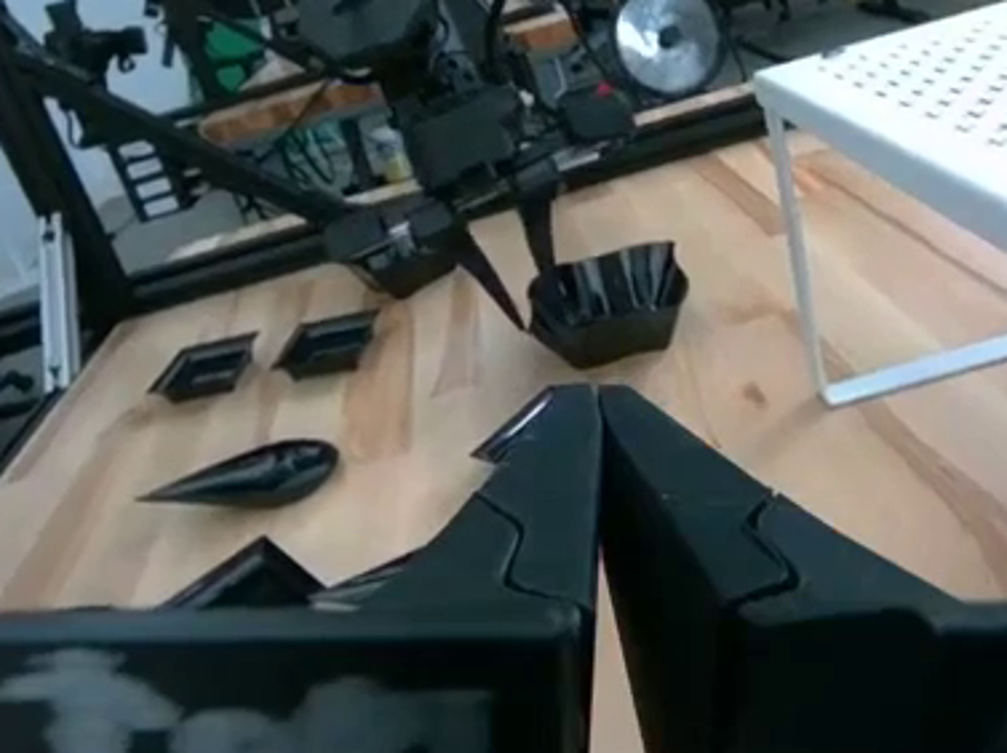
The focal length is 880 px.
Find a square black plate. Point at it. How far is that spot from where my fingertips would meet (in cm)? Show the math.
Where the fingertips would meet: at (615, 431), depth ≈ 10.9 cm
Square black plate: at (204, 369), depth ≈ 58.9 cm
Ahead = object depth - fingertip depth = 58.9 - 10.9 = 48.0 cm
Right of the fingertips ≈ -23.1 cm
Down from the fingertips ≈ 4.1 cm
Distance = √(ahead² + right² + down²) = √(48.0² + (-23.1)² + 4.1²) = 53.4 cm
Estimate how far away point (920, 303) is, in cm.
45.1
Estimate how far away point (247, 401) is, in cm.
55.2
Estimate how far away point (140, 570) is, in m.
0.417
